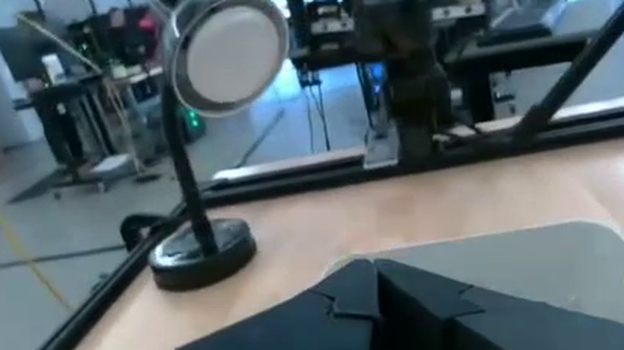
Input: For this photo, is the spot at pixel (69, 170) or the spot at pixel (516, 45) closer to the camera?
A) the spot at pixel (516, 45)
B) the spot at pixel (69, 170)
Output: A
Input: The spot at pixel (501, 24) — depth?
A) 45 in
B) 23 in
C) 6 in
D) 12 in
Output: A
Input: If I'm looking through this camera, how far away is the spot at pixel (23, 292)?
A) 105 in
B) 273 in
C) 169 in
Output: A
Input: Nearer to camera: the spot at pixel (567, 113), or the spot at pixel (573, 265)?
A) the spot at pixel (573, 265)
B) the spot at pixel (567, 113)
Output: A
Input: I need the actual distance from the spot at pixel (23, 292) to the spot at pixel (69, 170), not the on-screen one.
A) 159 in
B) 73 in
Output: B
